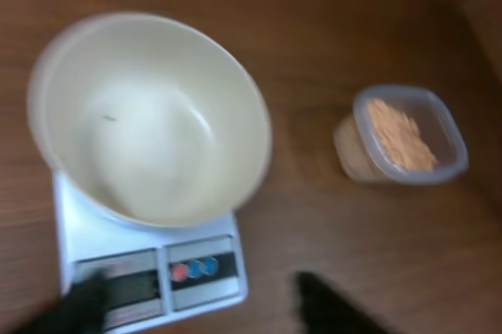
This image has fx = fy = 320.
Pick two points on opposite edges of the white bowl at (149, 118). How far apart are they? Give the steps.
Real size ≈ 16.0 cm
Opposite edges: (86, 196), (214, 42)
Size in pixels = √((214 - 86)² + (196 - 42)²) = 200 px
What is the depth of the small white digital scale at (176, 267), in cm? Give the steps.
Real size ≈ 15.3 cm
Opposite edges: (60, 257), (239, 243)
Size in pixels = √((239 - 60)² + (257 - 243)²) = 180 px
Depth = focal length × real size / size in pixels = 320 × 15.3 / 180 = 27.2 cm
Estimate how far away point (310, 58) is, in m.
0.468
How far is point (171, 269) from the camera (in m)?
0.273
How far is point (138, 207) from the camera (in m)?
0.261
